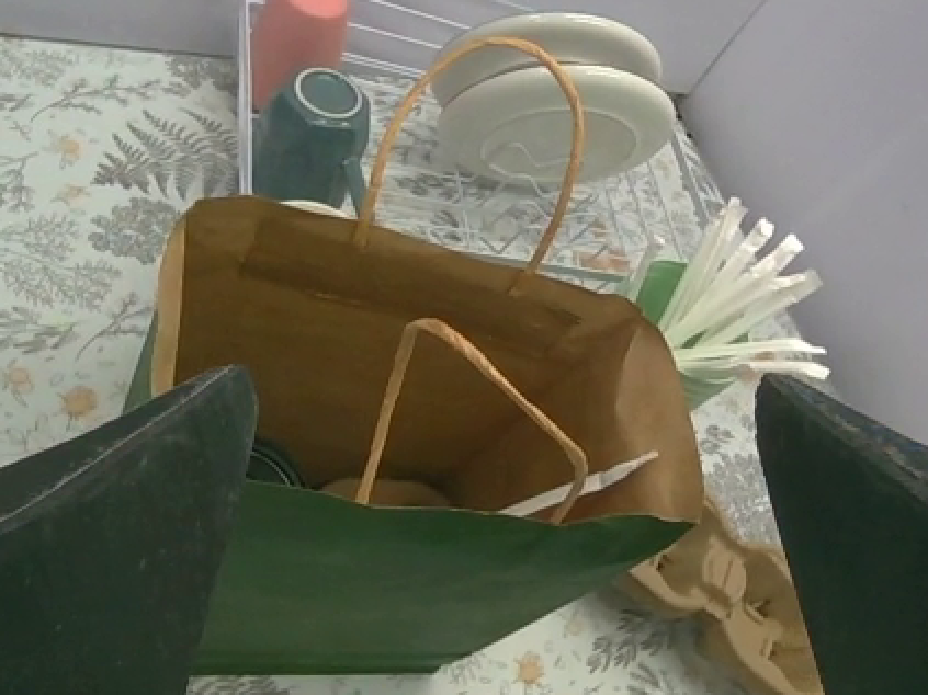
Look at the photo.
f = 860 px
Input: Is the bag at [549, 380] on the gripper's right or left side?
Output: Right.
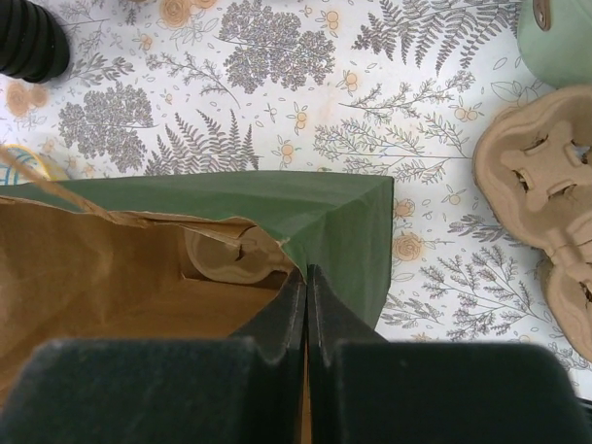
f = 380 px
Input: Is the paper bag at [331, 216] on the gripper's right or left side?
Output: Right.
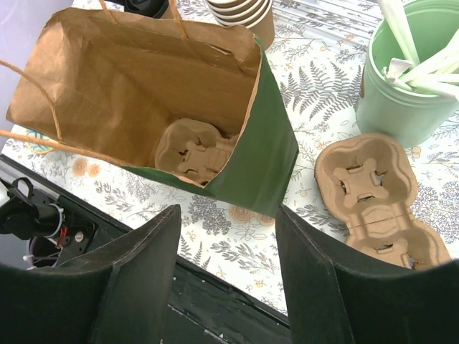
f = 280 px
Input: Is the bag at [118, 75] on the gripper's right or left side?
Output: Left.
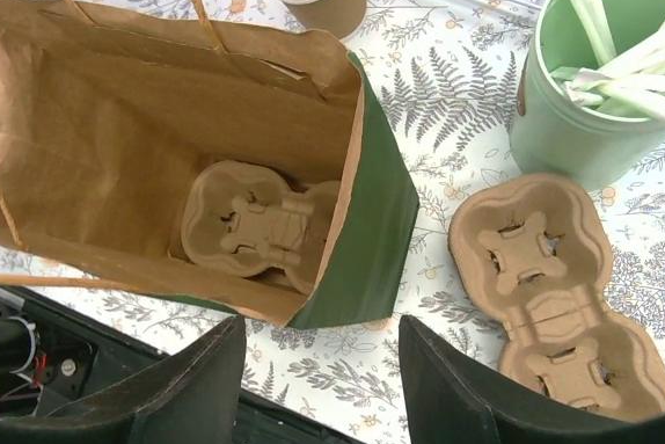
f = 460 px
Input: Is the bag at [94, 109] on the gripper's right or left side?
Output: Left.
